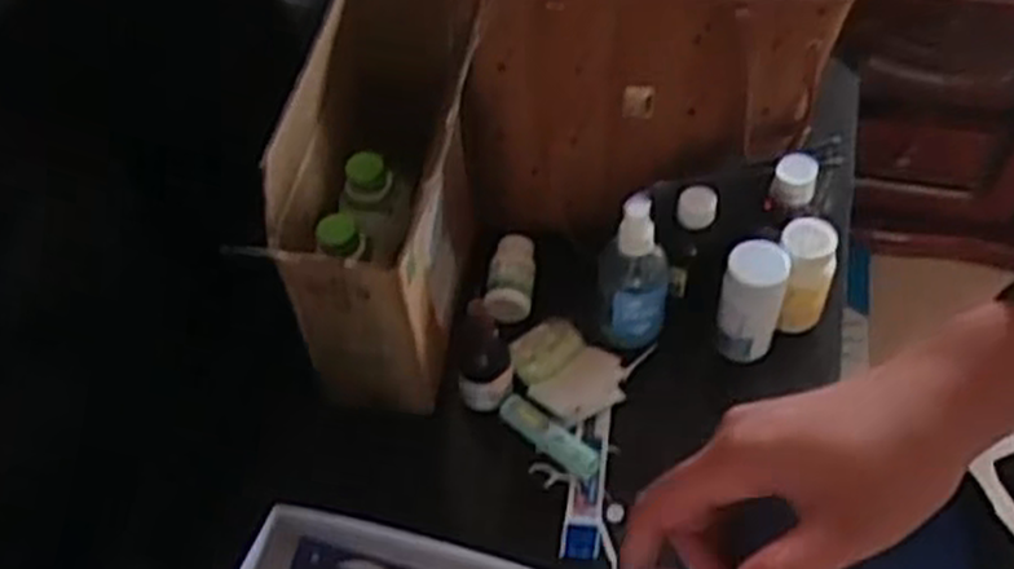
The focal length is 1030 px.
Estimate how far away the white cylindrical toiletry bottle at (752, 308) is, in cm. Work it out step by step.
Opposite edges: (764, 239), (738, 362)
Real size ≈ 10.4 cm
Size in pixels = sqrt((764 - 738)^2 + (362 - 239)^2) = 126 px
Depth = focal length * real size / size in pixels = 1030 * 10.4 / 126 = 85.0 cm
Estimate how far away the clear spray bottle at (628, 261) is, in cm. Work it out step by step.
Opposite edges: (636, 193), (631, 349)
Real size ≈ 12.6 cm
Size in pixels = sqrt((636 - 631)^2 + (349 - 193)^2) = 156 px
Depth = focal length * real size / size in pixels = 1030 * 12.6 / 156 = 83.2 cm
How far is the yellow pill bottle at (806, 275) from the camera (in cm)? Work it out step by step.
Opposite edges: (809, 216), (806, 331)
Real size ≈ 9.6 cm
Size in pixels = sqrt((809 - 806)^2 + (331 - 216)^2) = 115 px
Depth = focal length * real size / size in pixels = 1030 * 9.6 / 115 = 86.0 cm
